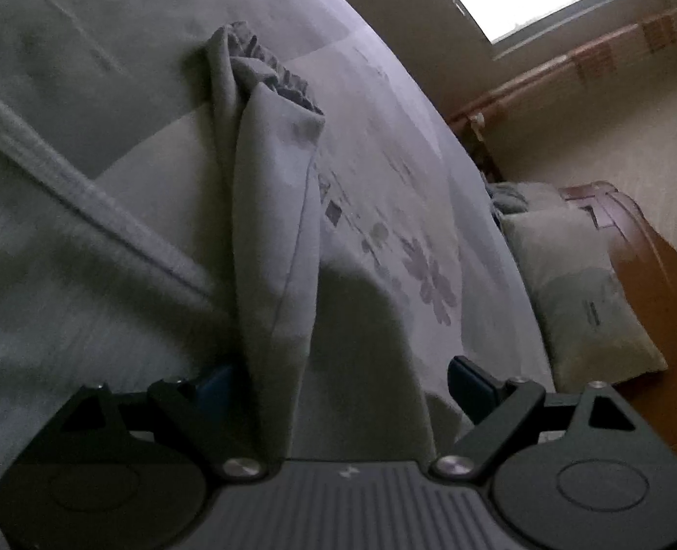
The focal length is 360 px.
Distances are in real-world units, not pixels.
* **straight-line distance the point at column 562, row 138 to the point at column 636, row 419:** 107.4 in
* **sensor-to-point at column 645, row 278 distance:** 39.4 in
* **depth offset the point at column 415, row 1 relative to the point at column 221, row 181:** 64.7 in
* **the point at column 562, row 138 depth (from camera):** 82.9 in
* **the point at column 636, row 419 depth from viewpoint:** 2.5 in
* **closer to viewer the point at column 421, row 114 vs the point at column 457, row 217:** the point at column 457, row 217
